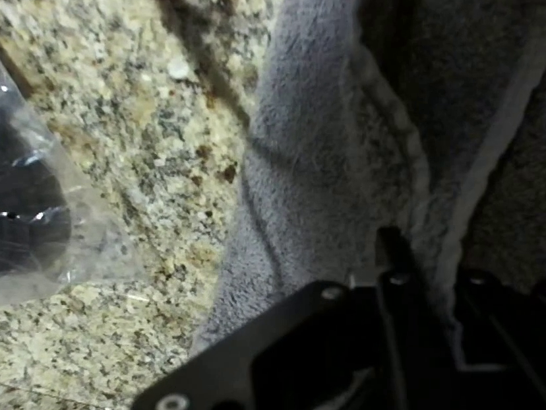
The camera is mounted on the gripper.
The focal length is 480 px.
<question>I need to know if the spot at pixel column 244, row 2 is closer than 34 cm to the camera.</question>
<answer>Yes</answer>
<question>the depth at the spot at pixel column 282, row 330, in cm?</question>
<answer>Approximately 10.4 cm</answer>
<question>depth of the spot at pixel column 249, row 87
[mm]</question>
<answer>Approximately 215 mm</answer>
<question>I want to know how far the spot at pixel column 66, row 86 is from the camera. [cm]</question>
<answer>Approximately 23.5 cm</answer>
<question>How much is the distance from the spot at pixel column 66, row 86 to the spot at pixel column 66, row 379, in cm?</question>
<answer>Approximately 23.8 cm</answer>
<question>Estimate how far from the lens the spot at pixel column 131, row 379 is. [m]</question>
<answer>Approximately 0.360 m</answer>
